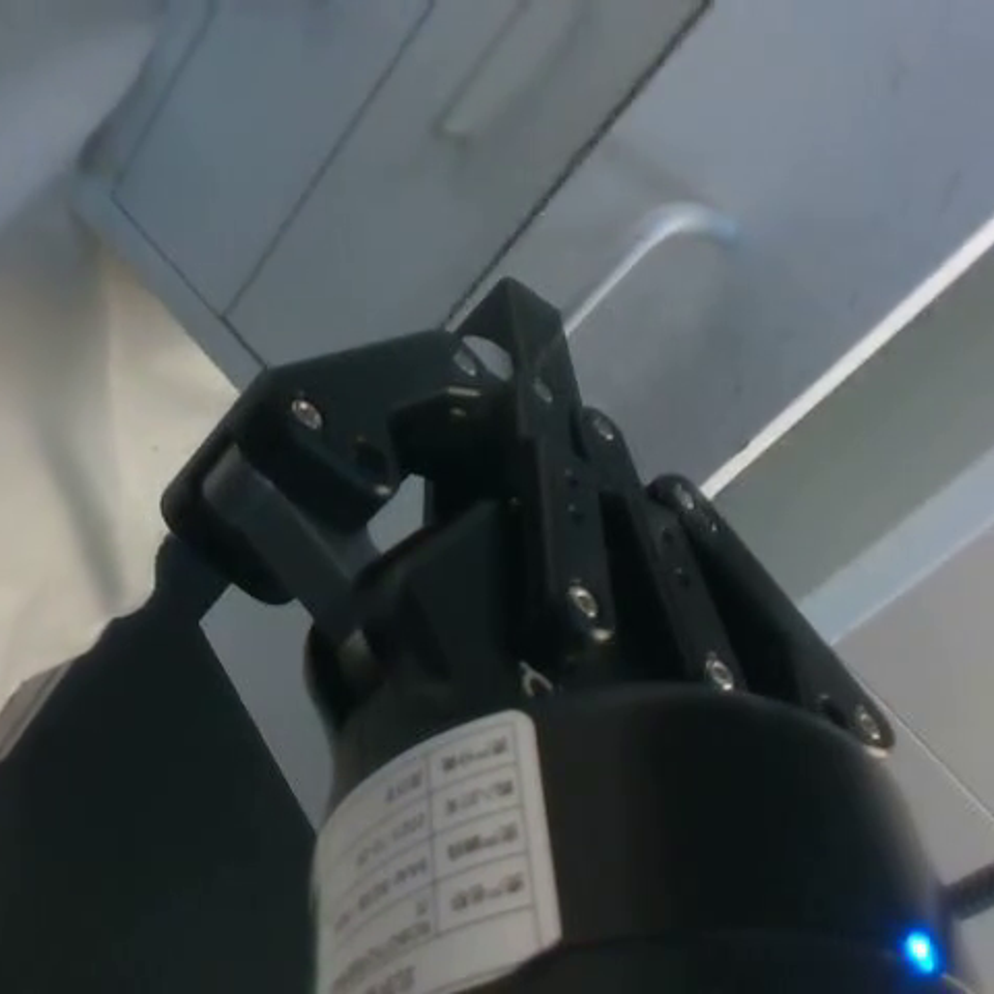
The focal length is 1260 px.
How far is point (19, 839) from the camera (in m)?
1.130
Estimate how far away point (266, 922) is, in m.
1.141
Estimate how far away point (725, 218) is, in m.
0.384
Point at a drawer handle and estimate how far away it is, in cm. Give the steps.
Position in the image: (506, 71)
Opposite edges: (488, 48), (533, 80)
Apparent span = √((533 − 488)² + (80 − 48)²) = 55 px
Real span ≈ 1.9 cm
Depth = focal length × real span ÷ apparent span = 1260 × 1.9 ÷ 55 = 43.5 cm
